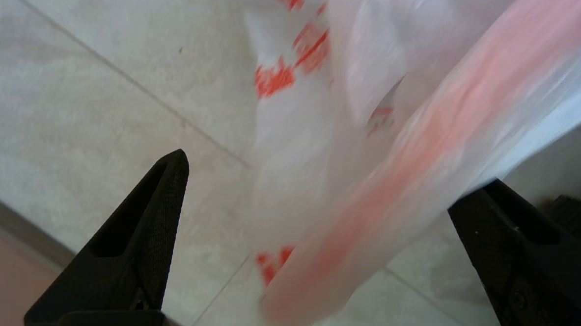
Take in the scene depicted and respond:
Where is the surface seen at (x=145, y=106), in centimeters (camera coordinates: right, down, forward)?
(-20.7, -8.1, 45.4)

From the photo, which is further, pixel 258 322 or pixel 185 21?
pixel 258 322

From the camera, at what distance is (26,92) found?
464mm

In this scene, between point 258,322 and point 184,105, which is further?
point 258,322

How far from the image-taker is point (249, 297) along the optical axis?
0.52 m

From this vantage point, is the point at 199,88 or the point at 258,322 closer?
the point at 199,88

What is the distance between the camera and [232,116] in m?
0.45

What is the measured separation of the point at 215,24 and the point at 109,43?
0.15 metres

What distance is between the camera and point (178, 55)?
435 millimetres

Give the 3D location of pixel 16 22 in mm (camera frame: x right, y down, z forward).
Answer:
(-382, -196, 443)

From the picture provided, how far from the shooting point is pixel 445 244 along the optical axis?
1.530ft

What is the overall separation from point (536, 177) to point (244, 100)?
41.1 centimetres

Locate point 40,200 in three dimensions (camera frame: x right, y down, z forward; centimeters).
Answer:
(-40.2, 6.0, 50.3)

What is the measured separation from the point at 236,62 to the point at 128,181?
0.798 ft

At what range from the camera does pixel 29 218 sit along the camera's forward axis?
0.51 m

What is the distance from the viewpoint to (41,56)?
450mm

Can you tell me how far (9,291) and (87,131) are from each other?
0.24 metres

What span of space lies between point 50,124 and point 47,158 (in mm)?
54

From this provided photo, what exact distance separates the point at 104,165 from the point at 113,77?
13.2 centimetres

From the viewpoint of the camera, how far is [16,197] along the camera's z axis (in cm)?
50.6

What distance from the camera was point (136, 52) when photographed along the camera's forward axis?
0.44 metres
